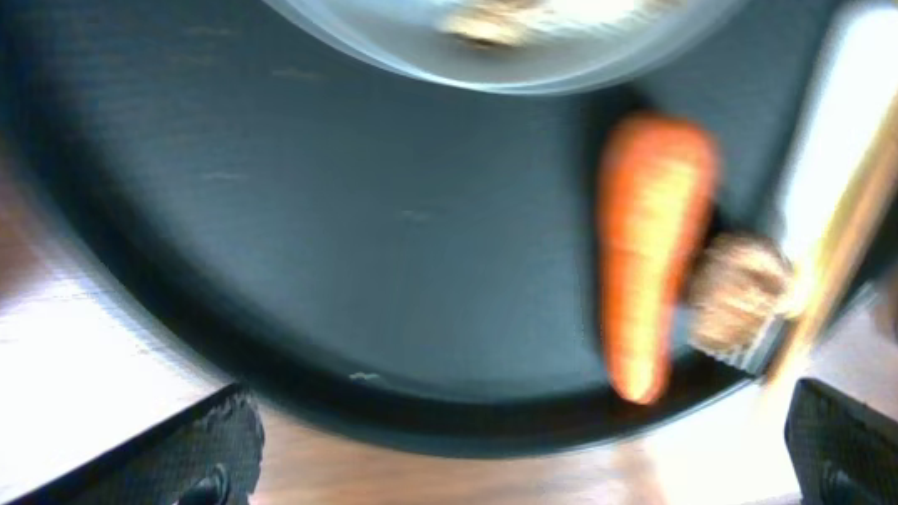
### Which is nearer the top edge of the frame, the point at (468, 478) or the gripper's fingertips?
The gripper's fingertips

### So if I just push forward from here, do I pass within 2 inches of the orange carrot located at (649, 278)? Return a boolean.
False

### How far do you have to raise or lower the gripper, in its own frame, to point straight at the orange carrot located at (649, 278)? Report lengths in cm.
down 4

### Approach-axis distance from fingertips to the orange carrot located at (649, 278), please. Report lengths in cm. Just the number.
11

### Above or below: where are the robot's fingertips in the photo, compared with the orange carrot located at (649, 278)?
Below

